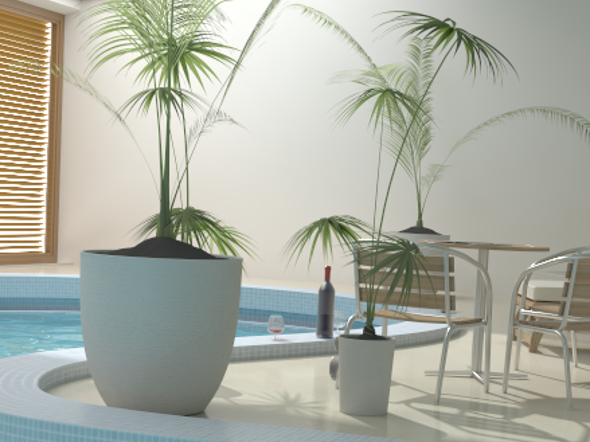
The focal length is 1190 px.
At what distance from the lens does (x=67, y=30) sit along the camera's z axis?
48.5 feet

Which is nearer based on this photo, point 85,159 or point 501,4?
point 501,4

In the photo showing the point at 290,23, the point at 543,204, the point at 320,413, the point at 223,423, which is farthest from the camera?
the point at 290,23

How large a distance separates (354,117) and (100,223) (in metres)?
3.46

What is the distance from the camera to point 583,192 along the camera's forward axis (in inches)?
490

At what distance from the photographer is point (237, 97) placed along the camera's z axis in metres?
14.0

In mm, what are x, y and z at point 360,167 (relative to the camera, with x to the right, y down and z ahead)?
(741, -597, 13380)

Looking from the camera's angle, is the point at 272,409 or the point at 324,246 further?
the point at 324,246

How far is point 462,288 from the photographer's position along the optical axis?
12.9m

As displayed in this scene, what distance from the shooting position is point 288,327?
11.0 meters

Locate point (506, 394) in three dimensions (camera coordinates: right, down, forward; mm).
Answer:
(1039, 853, 5780)

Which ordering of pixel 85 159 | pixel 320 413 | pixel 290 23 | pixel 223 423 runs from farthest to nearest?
pixel 85 159 > pixel 290 23 > pixel 320 413 > pixel 223 423

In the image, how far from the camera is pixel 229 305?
15.8 ft

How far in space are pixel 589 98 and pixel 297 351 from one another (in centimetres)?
665

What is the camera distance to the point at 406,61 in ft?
43.3

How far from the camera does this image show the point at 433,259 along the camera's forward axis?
5.53 metres

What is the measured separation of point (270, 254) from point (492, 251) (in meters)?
2.61

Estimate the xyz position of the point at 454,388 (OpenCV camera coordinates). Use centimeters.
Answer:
(80, 84, 589)

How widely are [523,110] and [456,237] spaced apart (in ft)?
6.50

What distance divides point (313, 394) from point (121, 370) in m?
1.16

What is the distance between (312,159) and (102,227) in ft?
9.27

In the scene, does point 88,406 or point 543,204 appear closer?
point 88,406

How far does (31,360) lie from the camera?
5673mm
